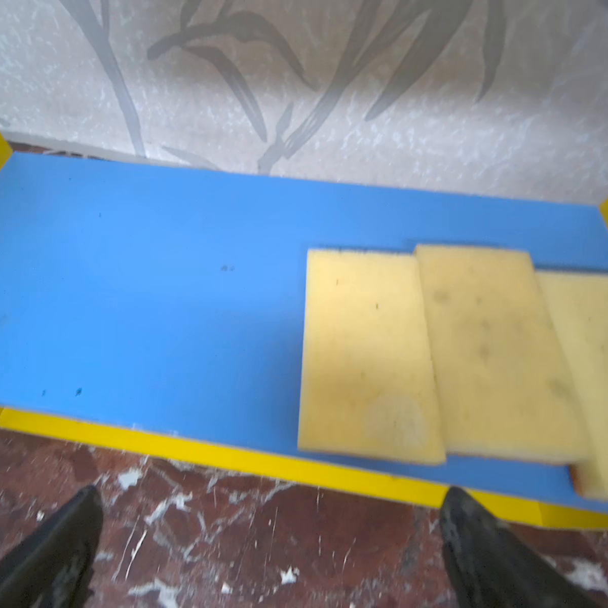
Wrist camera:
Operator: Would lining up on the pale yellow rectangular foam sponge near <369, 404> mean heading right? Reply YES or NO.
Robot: YES
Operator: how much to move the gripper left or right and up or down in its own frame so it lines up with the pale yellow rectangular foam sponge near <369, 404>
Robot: right 0.055 m; down 0.035 m
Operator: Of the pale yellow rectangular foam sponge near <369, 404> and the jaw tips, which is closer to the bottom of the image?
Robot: the jaw tips
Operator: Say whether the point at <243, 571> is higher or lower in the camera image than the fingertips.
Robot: lower
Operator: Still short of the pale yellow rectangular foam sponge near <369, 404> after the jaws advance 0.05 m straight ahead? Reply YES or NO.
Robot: YES
